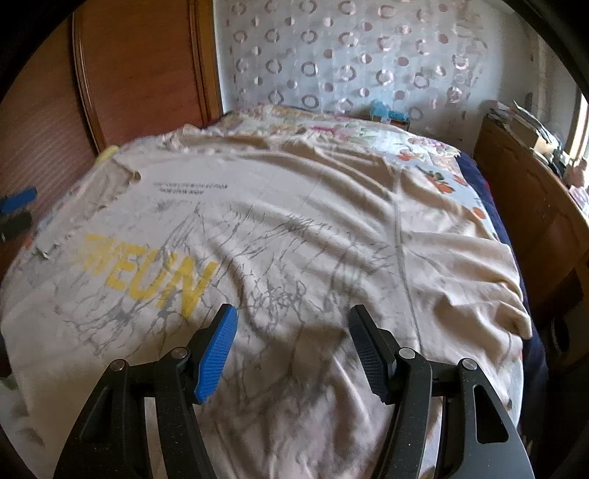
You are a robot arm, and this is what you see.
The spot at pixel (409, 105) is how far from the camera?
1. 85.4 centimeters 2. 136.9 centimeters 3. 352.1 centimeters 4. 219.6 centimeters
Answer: 2
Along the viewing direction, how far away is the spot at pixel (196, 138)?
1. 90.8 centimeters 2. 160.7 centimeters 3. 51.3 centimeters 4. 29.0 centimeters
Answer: 4
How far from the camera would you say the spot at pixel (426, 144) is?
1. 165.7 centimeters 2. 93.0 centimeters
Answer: 2
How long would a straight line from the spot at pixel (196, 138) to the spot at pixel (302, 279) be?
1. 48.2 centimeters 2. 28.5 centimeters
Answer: 2
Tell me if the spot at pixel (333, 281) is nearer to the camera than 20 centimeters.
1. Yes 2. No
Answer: 1
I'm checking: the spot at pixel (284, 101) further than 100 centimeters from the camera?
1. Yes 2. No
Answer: 1
